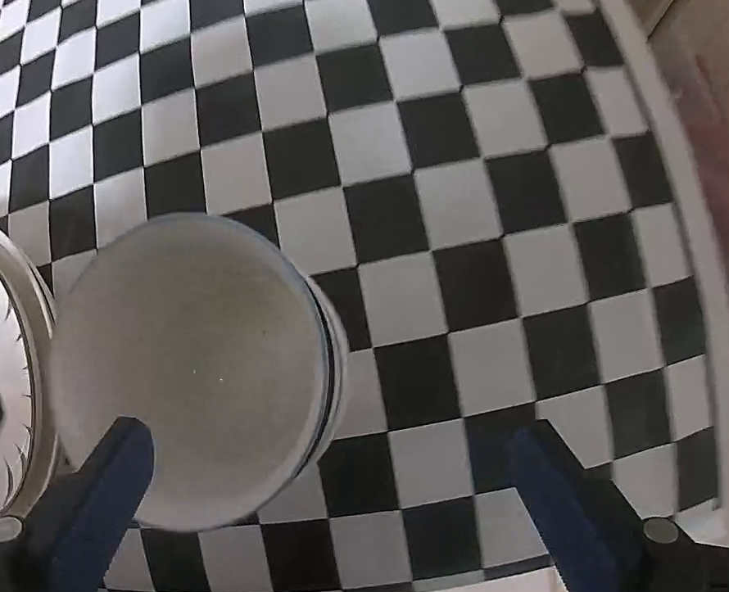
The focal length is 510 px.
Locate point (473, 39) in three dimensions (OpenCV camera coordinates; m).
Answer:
(0.065, -0.146, 0.261)

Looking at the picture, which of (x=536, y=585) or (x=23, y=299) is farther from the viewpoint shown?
(x=536, y=585)

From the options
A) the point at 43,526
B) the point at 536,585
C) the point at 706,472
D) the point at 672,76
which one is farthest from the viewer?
the point at 536,585

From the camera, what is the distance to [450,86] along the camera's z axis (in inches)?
10.24

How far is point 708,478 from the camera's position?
0.731 feet

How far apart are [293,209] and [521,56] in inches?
6.18

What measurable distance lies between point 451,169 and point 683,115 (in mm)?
268

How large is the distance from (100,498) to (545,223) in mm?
231

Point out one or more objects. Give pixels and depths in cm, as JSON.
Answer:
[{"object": "white bowl", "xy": [187, 371], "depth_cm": 16.6}]

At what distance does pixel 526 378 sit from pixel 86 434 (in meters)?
0.200

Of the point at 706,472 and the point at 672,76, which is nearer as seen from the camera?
the point at 706,472

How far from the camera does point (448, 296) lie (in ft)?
0.819

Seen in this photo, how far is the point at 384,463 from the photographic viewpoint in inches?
9.73

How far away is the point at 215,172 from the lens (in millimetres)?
270

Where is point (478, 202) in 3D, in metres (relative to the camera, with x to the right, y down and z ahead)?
(0.059, -0.047, 0.253)

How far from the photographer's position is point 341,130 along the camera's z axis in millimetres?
265

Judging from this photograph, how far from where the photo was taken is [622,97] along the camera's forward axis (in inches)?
9.77

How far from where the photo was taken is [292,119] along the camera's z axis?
26.8 cm
